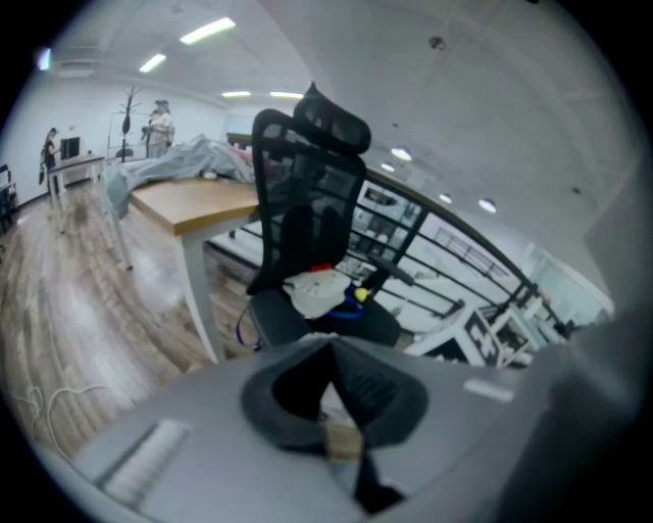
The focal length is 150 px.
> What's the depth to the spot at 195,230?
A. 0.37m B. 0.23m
B
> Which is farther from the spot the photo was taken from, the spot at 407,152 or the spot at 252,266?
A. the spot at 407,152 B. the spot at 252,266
A
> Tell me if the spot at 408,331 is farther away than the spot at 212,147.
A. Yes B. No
A
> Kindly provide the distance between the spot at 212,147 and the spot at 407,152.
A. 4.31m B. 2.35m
A
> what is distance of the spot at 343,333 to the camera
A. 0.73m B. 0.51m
B
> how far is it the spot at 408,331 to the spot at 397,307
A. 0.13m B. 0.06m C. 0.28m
C
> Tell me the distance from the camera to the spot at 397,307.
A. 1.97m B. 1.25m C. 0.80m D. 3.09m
B
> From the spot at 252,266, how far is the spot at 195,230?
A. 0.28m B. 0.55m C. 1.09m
C
